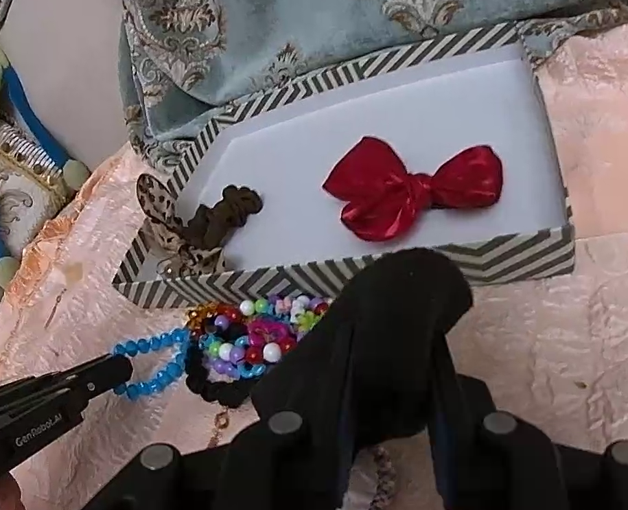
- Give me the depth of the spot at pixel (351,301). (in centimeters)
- 12 centimeters
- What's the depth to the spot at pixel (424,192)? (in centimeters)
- 23 centimeters
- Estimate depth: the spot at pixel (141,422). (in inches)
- 10 inches
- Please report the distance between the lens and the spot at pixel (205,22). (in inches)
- 19 inches
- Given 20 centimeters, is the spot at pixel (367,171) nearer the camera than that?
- No
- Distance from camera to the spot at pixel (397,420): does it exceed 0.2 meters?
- No
